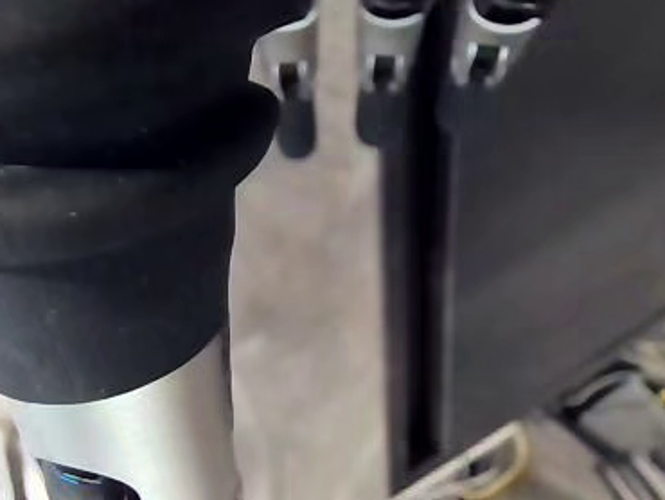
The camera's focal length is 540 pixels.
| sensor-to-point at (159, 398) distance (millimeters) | 66 |
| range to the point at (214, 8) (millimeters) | 50 |
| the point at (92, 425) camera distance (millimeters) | 64 |
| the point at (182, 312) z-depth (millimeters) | 64 |
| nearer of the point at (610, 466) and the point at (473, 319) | point at (473, 319) |
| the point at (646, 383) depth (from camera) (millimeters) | 817 |
